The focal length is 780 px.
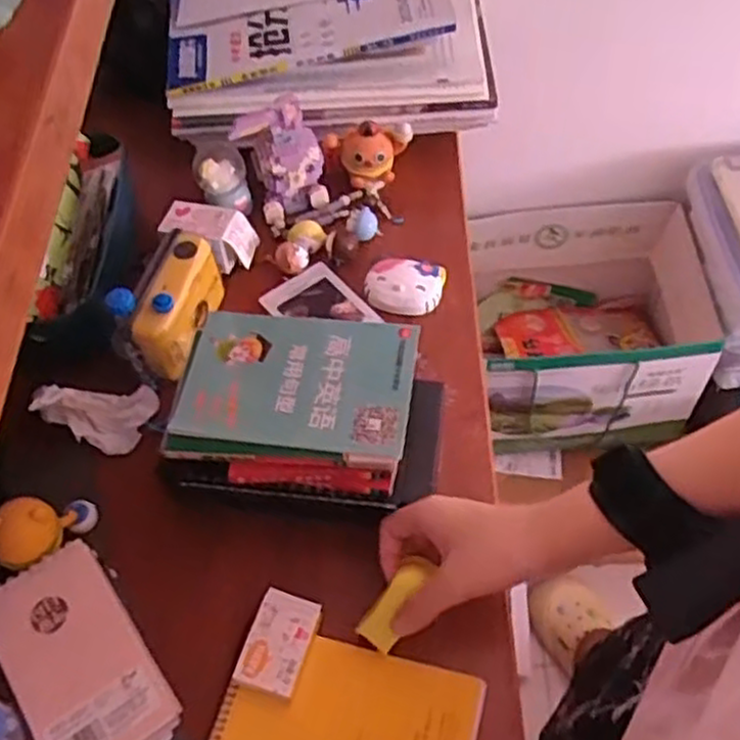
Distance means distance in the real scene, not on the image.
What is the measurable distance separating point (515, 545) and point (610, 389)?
26.91 inches

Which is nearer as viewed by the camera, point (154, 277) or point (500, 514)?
point (500, 514)

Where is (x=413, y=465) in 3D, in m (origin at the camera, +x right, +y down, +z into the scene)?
(0.029, 0.064, 0.524)

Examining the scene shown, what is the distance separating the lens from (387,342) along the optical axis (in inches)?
20.01

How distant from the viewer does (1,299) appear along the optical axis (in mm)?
224

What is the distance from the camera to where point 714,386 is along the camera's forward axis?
3.558ft

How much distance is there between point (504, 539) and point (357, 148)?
1.297 feet

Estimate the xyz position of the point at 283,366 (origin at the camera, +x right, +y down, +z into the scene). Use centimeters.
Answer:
(-5.7, -0.2, 51.1)

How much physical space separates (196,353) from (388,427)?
14.2 centimetres

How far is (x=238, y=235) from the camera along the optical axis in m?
0.660

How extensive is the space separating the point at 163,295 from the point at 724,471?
38.8 cm

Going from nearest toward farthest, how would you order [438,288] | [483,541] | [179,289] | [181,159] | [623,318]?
[483,541] → [179,289] → [438,288] → [181,159] → [623,318]

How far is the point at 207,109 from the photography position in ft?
2.309

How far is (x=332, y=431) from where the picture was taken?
0.480m

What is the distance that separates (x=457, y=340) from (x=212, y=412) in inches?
8.91

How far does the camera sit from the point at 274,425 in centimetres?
48.7

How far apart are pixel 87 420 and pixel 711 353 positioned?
2.533 feet

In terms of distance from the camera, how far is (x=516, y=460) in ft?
4.131

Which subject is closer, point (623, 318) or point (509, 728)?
point (509, 728)

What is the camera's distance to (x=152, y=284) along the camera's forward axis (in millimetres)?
580

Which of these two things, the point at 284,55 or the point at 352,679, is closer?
the point at 352,679

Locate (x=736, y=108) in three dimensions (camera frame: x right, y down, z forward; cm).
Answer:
(50.6, -36.1, 107.7)

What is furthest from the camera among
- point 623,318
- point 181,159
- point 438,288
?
point 623,318
